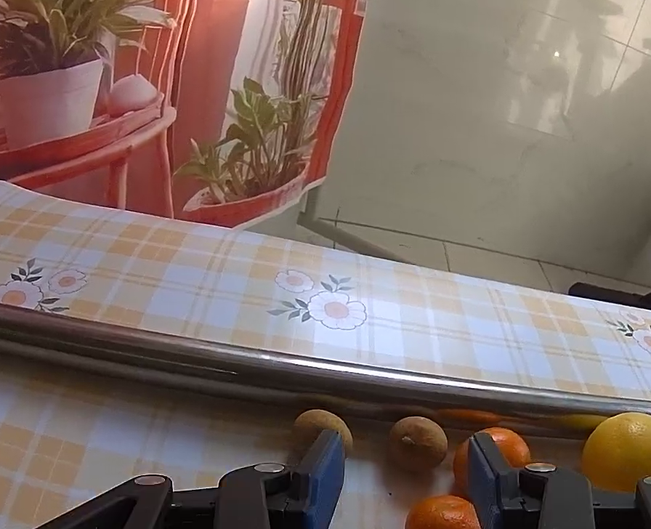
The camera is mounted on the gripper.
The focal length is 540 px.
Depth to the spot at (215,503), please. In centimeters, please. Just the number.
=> 9.2
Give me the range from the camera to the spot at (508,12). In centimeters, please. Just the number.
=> 114.1
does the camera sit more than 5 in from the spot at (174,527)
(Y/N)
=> N
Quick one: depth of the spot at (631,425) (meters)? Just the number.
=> 0.233
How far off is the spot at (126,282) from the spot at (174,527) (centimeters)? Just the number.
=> 27.5
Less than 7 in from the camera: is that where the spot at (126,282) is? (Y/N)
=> N
